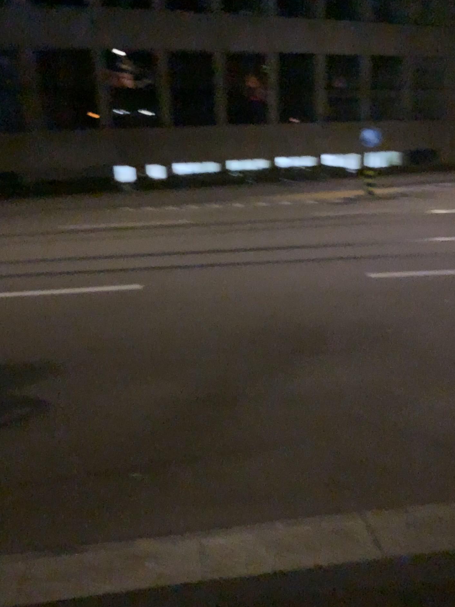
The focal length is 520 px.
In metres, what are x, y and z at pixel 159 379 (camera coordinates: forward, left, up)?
(3.98, 0.52, -0.58)

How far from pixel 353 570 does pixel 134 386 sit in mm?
2245

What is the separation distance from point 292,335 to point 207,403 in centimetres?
128

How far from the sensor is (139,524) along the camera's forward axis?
2.46m

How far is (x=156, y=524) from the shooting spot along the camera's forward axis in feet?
8.04

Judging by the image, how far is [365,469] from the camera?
2783 mm

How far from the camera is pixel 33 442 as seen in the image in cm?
324

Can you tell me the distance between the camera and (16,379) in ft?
13.6

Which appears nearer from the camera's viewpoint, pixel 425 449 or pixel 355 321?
pixel 425 449

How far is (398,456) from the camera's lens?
2.88m

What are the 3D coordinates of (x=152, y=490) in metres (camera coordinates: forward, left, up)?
(2.72, 0.39, -0.97)

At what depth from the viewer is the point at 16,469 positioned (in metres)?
2.99

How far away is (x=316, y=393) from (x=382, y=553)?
5.13ft

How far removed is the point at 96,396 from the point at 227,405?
3.19 ft

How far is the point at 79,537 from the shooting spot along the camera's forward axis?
7.81 ft

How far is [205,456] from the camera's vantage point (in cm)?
298

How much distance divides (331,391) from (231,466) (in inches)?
41.8

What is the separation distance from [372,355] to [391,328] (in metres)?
0.55

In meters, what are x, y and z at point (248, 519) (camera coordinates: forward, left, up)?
(2.45, -0.10, -1.01)
